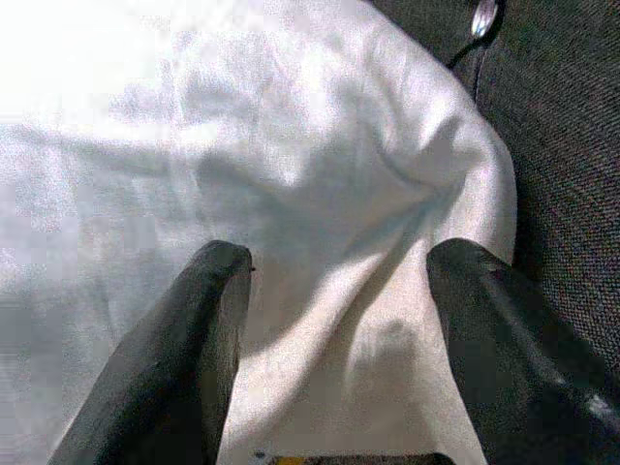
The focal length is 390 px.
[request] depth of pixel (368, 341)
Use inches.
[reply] Approx. 5.7 inches.
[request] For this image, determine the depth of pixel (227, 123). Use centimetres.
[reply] Approx. 11.8 centimetres.
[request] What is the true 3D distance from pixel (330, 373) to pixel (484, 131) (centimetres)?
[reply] Approx. 10.2 centimetres.
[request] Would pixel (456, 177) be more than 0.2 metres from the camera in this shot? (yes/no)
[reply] No.
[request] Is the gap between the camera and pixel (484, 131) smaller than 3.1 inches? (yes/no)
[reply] No.
